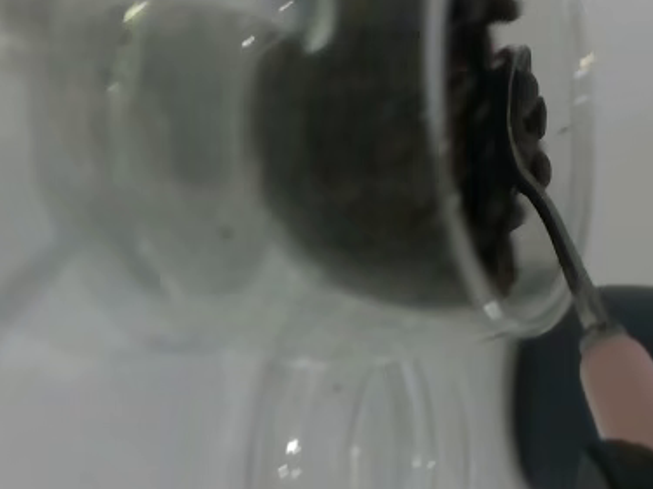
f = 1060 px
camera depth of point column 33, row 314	202 millimeters
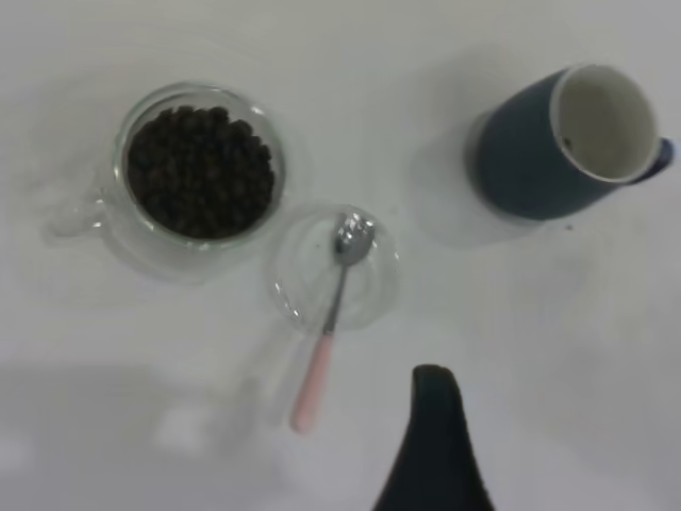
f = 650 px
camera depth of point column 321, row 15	454 millimeters
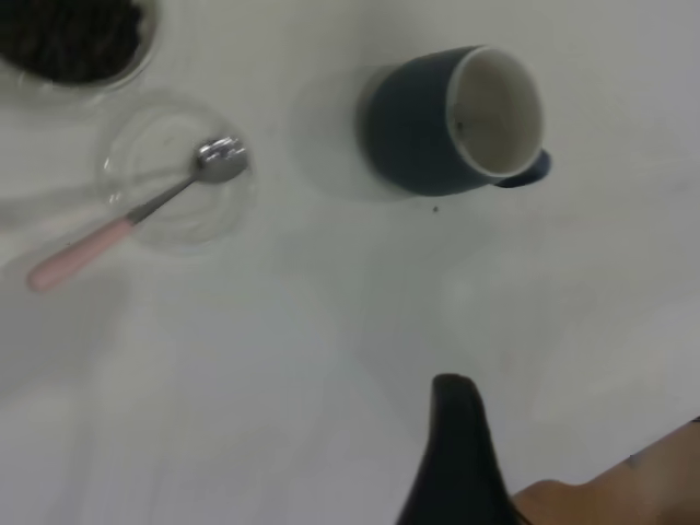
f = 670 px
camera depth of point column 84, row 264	365 millimeters
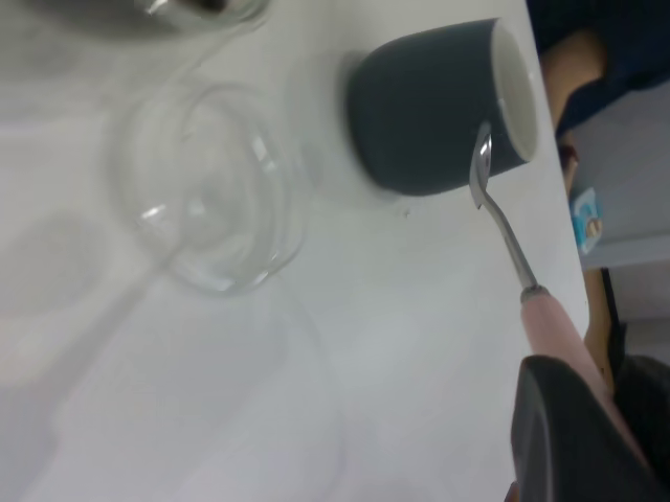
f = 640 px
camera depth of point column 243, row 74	290 millimeters
